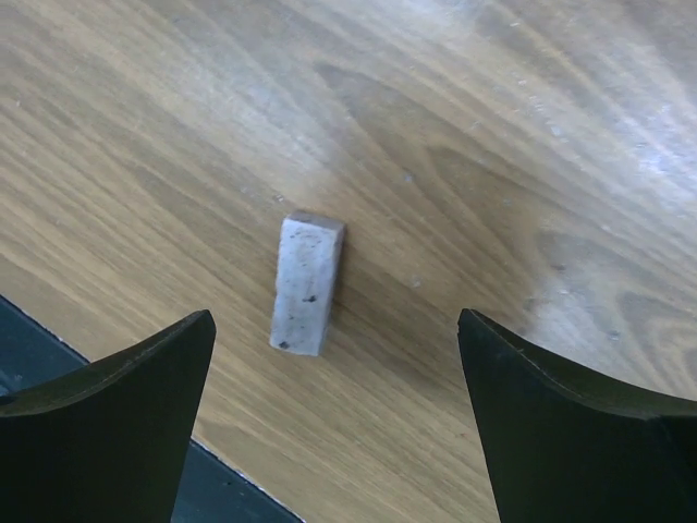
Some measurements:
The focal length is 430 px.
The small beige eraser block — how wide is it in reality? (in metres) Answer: About 0.02 metres across.
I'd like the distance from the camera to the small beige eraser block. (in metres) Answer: Depth: 0.16 metres.
